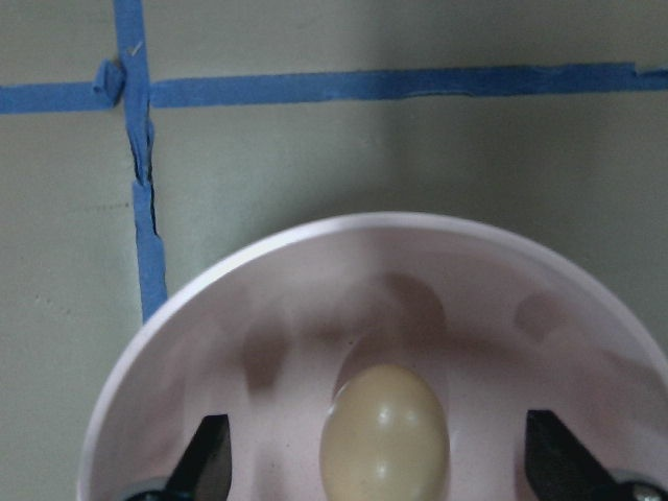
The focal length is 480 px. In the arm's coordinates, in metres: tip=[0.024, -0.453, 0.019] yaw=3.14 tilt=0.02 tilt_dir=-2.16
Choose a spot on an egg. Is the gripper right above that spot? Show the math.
Egg: pixel (383, 440)
Going straight down, the gripper lands at: (374, 425)
Offset right in the image ~ 0.002 m
Offset up in the image ~ 0.000 m
Image right, in the arm's axes = (cos(yaw), sin(yaw)) = (cos(3.14), sin(3.14)) = (-1.000, 0.002)
Image up, in the arm's axes = (-sin(yaw), cos(yaw)) = (-0.002, -1.000)
Move = offset right * image right + offset up * image up = 0.002 * (-1.000, 0.002) + 0.000 * (-0.002, -1.000) = (-0.002, 0.000) m
New position = tip + move = (0.024, -0.453) + (-0.002, 0.000) = (0.022, -0.453) m
Length of the move = sqrt((-0.002)**2 + 0.000**2) = 0.002 m
Lined up (within 0.02 m)? 0.002 < 0.02, so yes
